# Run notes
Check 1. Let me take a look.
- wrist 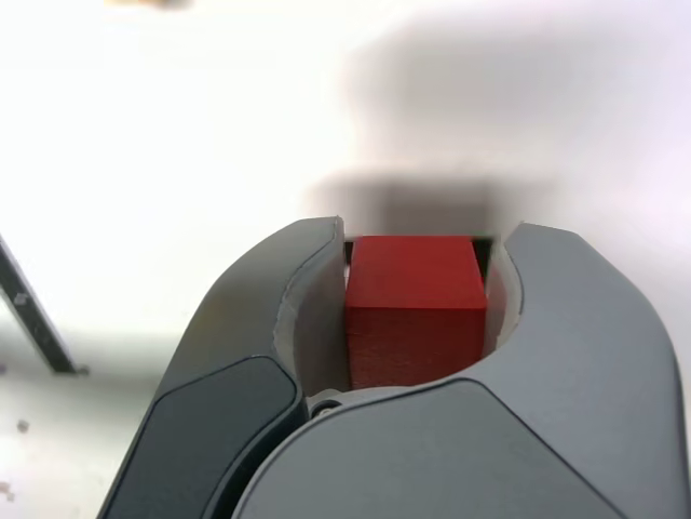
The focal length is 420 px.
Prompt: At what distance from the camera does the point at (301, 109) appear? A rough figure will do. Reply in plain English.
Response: By my estimate, the point at (301, 109) is 18 cm from the camera.

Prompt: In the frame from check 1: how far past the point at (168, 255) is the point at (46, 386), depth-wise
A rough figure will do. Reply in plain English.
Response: The range offset of the point at (46, 386) beyond the point at (168, 255) is 7 cm.

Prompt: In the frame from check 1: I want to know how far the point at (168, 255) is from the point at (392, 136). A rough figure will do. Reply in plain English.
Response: The real-world distance between the point at (168, 255) and the point at (392, 136) is approximately 14 cm.

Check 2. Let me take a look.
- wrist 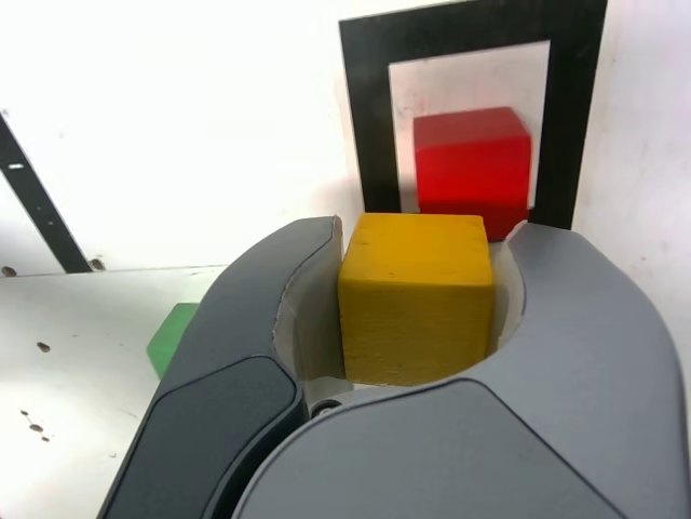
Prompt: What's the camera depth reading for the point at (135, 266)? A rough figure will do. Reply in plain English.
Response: In this image, the depth of the point at (135, 266) is roughly 25 cm.

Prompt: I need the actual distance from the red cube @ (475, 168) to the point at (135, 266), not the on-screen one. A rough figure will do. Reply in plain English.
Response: A straight line from the red cube @ (475, 168) to the point at (135, 266) would be 20 cm long.

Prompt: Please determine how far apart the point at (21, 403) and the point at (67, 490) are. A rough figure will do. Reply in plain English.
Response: The actual distance between the point at (21, 403) and the point at (67, 490) is close to 14 cm.

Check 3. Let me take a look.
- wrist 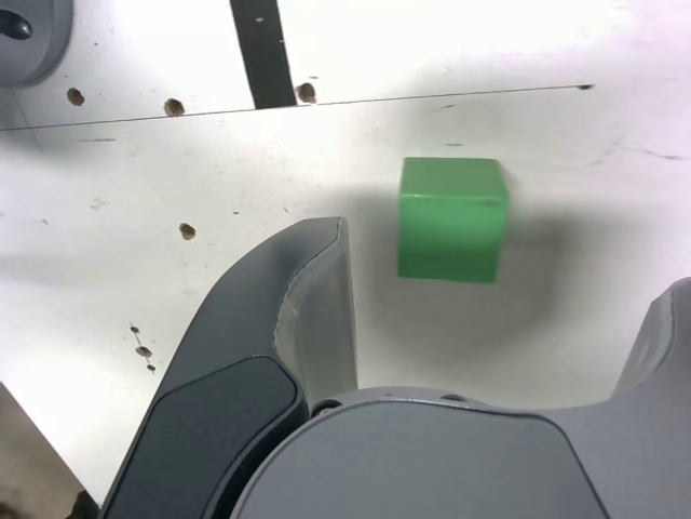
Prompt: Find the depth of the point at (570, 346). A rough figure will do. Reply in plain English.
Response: Seen from the camera, the point at (570, 346) lies at a depth of 23 cm.

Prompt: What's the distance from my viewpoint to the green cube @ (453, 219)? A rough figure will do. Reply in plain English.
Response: The range from the camera to the green cube @ (453, 219) is 16 cm.

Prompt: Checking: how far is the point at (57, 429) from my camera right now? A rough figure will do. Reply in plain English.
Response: The point at (57, 429) has a depth from the camera of 38 cm.

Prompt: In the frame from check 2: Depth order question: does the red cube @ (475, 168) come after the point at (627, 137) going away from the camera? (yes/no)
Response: No

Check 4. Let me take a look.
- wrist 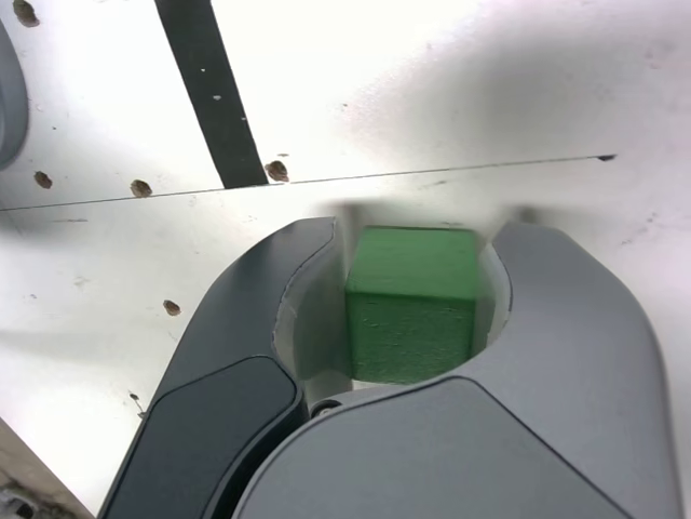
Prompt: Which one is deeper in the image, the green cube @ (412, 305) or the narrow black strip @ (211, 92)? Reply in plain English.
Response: Of the narrow black strip @ (211, 92) and the green cube @ (412, 305), the more distant from the viewpoint is the narrow black strip.

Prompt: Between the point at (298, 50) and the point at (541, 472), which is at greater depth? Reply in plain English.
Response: Of the point at (298, 50) and the point at (541, 472), the one sitting further away is the point at (298, 50).

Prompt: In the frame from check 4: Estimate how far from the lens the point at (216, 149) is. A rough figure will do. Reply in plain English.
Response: The estimated depth of the point at (216, 149) from the camera is 16 cm.

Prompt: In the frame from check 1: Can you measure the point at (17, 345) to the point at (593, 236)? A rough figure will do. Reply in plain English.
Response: Measured point to point, the point at (17, 345) and the point at (593, 236) are 35 cm apart.

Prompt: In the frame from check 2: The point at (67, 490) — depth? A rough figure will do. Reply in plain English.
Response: The point at (67, 490) appears at a camera distance of 42 cm.

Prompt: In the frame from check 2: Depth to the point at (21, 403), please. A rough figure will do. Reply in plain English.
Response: The camera is separated from the point at (21, 403) by 34 cm.

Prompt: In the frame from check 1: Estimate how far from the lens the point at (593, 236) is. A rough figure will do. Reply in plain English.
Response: The point at (593, 236) has a depth from the camera of 20 cm.

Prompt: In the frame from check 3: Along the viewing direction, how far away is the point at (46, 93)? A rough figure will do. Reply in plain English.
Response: The point at (46, 93) lies at roughly 20 cm from the camera.

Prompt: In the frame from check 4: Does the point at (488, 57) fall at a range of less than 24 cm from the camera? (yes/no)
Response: Yes

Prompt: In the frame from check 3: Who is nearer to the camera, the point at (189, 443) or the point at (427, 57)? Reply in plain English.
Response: Comparing the point at (189, 443) and the point at (427, 57), the smaller distance from the camera belongs to the point at (189, 443).

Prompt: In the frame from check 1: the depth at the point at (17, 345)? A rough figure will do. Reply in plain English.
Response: The camera's distance to the point at (17, 345) comes out to 28 cm.

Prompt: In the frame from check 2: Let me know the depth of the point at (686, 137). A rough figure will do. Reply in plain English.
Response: The camera is separated from the point at (686, 137) by 17 cm.

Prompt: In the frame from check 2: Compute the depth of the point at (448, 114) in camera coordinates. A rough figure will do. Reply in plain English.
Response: The camera's distance to the point at (448, 114) comes out to 18 cm.

